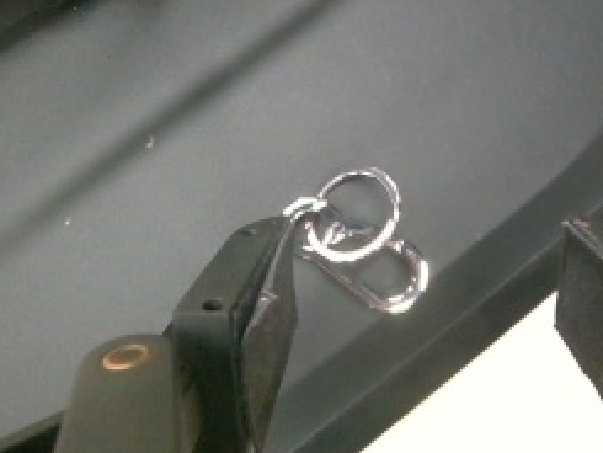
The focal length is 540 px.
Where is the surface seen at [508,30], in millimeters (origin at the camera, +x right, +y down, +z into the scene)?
(68, -64, 167)

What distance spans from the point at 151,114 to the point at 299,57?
48 mm

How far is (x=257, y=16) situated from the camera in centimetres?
16.7

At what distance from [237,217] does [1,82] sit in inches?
3.05

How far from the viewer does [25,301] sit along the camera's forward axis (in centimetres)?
16.6

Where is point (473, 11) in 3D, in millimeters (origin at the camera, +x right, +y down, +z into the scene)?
(56, -70, 167)

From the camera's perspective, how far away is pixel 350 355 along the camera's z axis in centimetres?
16.5

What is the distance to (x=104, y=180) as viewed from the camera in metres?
0.166

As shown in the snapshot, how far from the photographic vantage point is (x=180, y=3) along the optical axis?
0.167 m

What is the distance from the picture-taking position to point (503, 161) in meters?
0.166

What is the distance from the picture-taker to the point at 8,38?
0.166 metres

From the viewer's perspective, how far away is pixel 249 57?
16.7 centimetres

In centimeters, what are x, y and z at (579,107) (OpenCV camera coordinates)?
(9.2, -4.0, 16.6)

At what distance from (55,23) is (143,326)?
93 mm

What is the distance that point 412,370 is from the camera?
162 millimetres

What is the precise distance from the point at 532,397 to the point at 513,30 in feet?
0.396

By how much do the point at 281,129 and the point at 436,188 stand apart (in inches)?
2.04

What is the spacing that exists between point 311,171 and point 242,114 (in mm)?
27
